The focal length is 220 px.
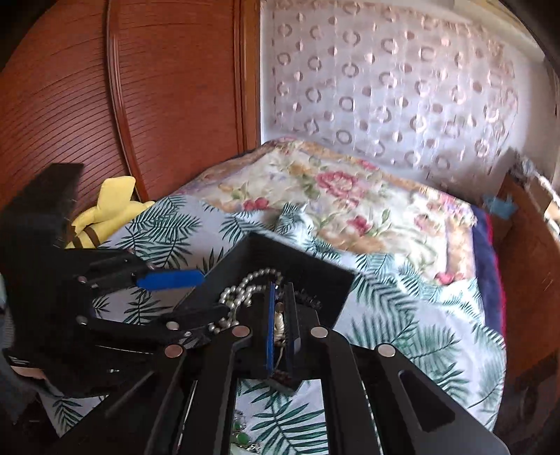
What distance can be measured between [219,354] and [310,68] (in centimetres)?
209.0

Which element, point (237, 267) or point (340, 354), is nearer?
point (340, 354)

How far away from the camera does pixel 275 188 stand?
3.025ft

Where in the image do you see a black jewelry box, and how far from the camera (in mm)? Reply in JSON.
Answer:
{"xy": [280, 252], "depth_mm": 235}

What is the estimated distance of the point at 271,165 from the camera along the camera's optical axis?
1.041 meters

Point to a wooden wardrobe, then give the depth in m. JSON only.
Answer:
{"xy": [140, 105], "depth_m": 0.598}

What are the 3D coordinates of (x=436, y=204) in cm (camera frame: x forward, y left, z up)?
(89.6, -82.2, 16.6)

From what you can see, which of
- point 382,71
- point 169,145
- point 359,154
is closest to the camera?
point 169,145

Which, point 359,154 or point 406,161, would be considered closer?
point 406,161

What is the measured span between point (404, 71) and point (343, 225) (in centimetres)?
148.7

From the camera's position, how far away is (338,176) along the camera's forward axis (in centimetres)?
103.6

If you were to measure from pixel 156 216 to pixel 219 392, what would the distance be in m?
0.384

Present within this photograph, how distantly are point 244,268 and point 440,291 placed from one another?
0.582 metres

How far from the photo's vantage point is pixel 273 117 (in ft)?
6.449

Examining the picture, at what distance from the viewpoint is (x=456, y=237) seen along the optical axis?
0.718 meters

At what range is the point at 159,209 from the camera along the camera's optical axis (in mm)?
371

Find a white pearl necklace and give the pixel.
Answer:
(242, 287)

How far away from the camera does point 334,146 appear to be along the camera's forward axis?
6.073ft

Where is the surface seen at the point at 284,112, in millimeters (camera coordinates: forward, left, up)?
(1886, -51, 1218)

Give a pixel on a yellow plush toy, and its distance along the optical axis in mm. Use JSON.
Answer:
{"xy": [105, 210], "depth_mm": 463}

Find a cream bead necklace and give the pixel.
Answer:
(279, 320)

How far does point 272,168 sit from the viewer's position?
40.25 inches
